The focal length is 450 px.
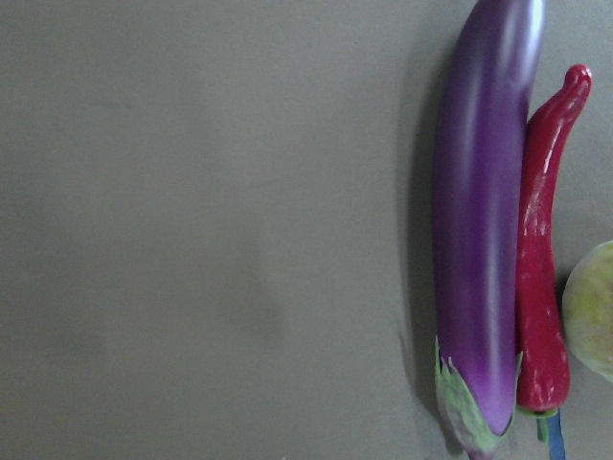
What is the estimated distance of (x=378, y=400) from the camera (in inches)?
9.71

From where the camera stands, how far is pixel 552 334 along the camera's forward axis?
227 mm

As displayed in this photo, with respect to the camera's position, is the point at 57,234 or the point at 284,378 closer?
the point at 57,234

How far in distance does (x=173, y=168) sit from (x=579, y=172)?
0.750 feet

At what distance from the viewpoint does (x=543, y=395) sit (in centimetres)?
22.3

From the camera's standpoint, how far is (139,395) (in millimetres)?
227

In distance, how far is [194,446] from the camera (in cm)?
23.2

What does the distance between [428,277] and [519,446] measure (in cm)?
11.5

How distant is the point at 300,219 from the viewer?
0.23 meters

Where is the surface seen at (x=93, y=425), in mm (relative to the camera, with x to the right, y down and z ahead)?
(-108, 97, 224)

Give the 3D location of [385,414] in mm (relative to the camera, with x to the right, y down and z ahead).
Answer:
(44, 101, 248)

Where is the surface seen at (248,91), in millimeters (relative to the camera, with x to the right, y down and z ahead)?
(-30, -72, 228)

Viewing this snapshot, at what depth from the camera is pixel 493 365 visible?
0.21 meters

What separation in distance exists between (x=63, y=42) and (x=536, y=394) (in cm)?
28.9

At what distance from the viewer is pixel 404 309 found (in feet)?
0.81

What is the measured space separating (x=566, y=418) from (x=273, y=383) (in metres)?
0.18

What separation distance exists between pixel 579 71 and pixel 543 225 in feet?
0.25

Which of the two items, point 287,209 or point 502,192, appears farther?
point 287,209

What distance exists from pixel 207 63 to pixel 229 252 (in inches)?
3.77

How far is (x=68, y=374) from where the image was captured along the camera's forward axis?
22.1cm
